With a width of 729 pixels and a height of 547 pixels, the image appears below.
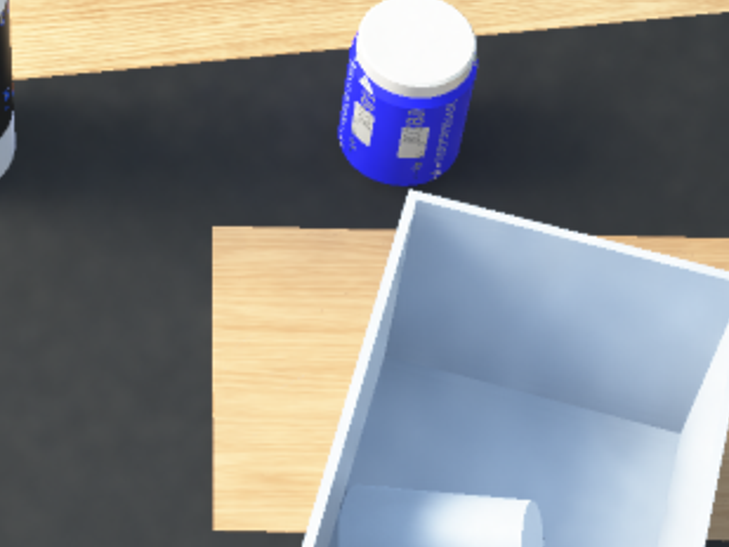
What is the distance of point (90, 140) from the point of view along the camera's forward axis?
1.54 m

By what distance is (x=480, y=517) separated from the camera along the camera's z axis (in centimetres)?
127.0

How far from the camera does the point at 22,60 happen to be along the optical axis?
7.673 feet

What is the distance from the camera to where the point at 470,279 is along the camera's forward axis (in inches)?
54.20

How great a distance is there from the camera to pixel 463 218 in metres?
1.33

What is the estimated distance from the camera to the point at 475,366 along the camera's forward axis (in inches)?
57.08

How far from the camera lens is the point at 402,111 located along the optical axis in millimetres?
1474

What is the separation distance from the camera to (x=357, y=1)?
242.4cm
